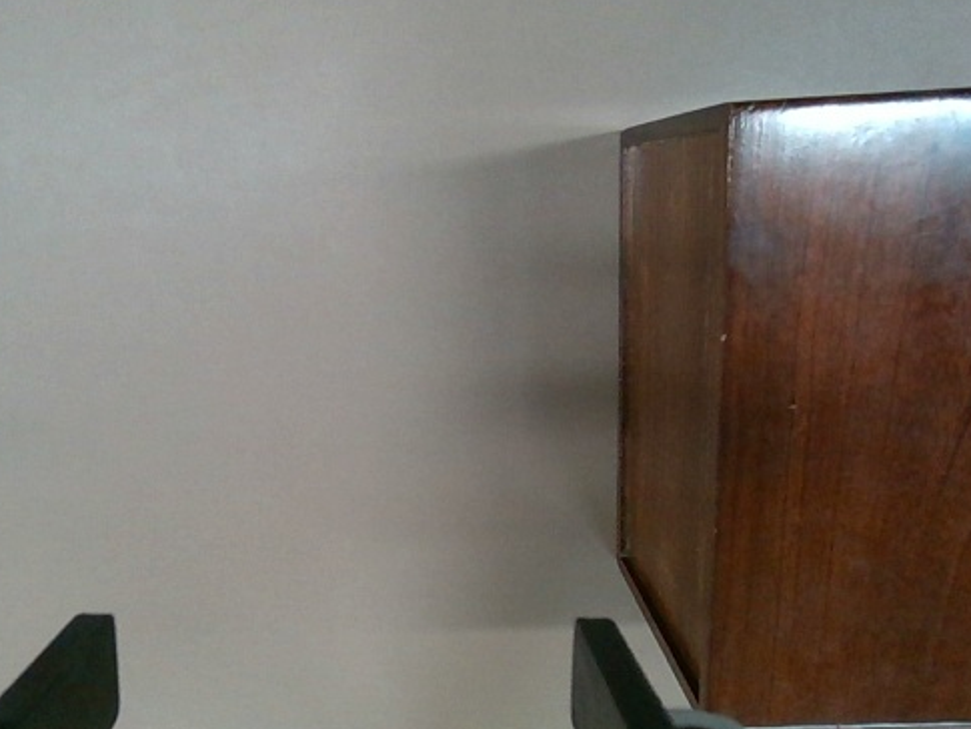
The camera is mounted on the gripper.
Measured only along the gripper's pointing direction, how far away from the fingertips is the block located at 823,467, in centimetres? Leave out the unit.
24.3
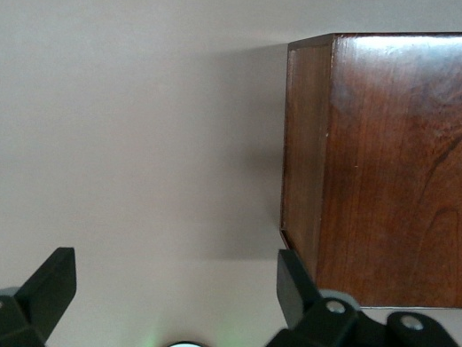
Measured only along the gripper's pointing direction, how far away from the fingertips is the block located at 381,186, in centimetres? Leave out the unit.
24.7
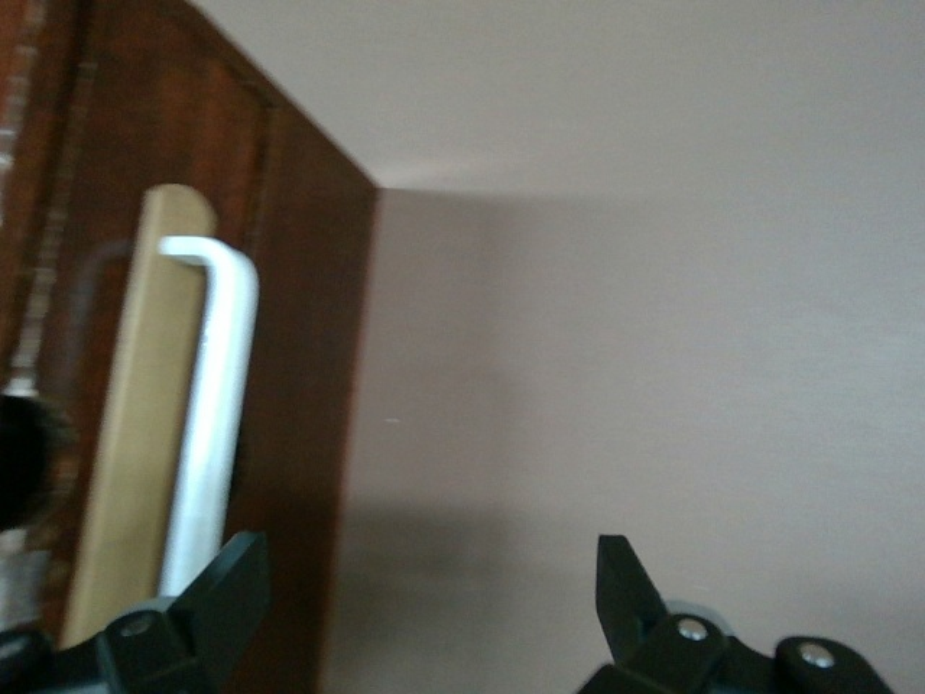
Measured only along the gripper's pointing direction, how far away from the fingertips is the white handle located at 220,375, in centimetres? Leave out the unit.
2.3
